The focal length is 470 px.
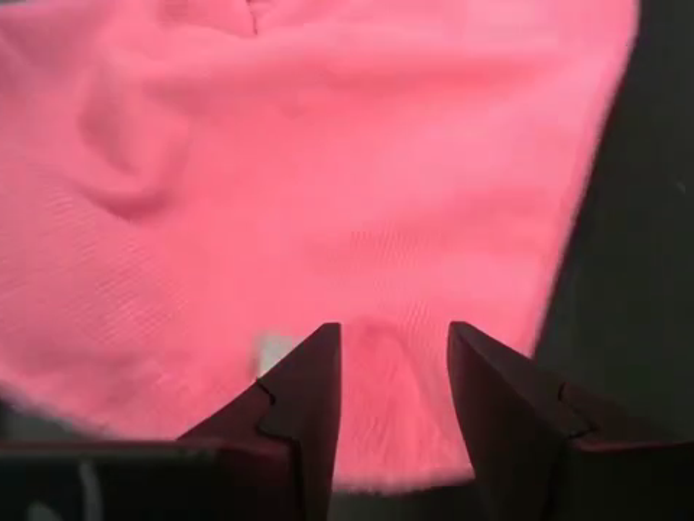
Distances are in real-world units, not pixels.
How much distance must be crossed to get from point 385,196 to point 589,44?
0.327 feet

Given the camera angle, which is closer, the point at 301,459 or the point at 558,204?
the point at 301,459

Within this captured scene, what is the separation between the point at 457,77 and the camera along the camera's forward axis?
0.575 ft

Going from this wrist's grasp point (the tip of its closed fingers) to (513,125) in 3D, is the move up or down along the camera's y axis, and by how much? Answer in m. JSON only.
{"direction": "up", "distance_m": 0.069}

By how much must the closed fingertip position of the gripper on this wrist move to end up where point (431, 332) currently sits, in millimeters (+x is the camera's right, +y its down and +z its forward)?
(16, 3, 42)

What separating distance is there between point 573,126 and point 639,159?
0.03 metres

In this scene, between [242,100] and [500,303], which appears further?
[242,100]

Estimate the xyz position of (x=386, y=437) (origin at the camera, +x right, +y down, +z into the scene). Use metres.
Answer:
(0.012, 0.054, 0.143)

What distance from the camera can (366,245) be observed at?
16.3 cm

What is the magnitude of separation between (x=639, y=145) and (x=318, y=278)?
12.6 cm

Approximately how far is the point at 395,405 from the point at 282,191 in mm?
88

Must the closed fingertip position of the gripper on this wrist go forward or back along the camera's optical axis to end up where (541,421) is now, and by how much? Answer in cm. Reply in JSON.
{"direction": "back", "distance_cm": 4.6}

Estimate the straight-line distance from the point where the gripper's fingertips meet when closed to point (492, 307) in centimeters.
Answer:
5.5

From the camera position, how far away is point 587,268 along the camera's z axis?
15.9cm

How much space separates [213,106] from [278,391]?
0.506 ft

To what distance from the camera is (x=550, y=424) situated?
61 millimetres

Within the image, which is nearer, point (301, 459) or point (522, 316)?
point (301, 459)

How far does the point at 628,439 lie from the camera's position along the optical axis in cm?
5.6

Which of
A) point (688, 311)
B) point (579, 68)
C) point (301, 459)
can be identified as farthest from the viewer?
point (579, 68)

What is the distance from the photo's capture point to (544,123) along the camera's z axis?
0.17 meters

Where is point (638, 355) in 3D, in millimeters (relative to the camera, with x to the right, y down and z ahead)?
(87, 28, 137)

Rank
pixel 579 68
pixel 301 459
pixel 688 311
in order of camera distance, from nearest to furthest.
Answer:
pixel 301 459 < pixel 688 311 < pixel 579 68

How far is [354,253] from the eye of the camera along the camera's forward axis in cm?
16.2

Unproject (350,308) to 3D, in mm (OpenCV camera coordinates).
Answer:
(1, 16, 156)

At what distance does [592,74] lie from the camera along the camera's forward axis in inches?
6.87

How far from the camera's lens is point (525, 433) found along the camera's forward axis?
68 mm

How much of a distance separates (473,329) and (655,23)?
6.44 inches
